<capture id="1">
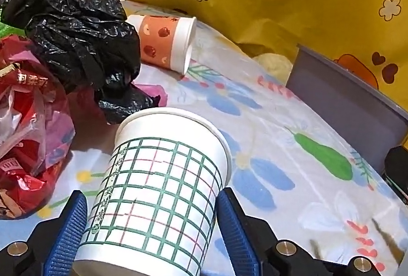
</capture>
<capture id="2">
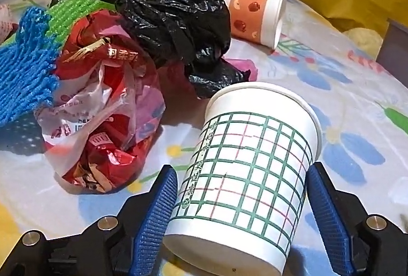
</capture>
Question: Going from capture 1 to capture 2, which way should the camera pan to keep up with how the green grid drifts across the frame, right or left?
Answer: right

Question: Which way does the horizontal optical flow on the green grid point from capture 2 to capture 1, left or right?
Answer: left

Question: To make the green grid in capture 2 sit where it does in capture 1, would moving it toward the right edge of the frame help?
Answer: no

